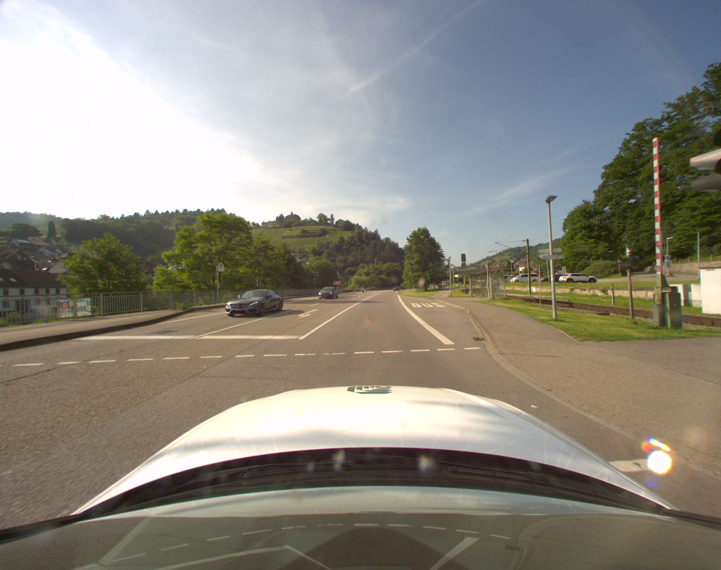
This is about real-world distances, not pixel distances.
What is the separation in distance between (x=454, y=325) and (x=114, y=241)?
24.7 metres

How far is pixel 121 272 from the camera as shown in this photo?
20.7 metres

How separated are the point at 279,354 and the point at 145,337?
5.59 meters

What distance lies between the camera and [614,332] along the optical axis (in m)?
7.93

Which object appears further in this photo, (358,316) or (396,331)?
(358,316)

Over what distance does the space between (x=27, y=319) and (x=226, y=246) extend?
57.9 feet

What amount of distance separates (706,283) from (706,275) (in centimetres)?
44

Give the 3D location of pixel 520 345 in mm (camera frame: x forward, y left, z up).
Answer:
(6609, -3782, -1492)

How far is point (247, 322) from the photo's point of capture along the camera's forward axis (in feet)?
39.2

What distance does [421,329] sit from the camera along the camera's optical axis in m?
9.55

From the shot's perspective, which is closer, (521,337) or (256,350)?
(256,350)

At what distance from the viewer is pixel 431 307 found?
62.2ft

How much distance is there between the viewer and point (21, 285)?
67241 mm

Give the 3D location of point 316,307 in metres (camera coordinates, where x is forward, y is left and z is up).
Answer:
(20.69, 3.75, -1.80)

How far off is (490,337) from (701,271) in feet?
53.1

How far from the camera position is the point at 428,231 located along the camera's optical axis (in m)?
64.0

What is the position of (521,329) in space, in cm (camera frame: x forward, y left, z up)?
(842, -488, -141)

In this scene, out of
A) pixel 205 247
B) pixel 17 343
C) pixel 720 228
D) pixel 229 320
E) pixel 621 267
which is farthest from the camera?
pixel 621 267

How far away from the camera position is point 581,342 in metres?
6.96

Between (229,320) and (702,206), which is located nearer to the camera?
(229,320)

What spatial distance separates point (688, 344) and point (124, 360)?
13.3 meters

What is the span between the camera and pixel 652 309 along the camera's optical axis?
16852 mm

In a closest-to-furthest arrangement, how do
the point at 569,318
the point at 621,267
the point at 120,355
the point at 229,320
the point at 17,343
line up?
the point at 120,355 → the point at 17,343 → the point at 569,318 → the point at 229,320 → the point at 621,267
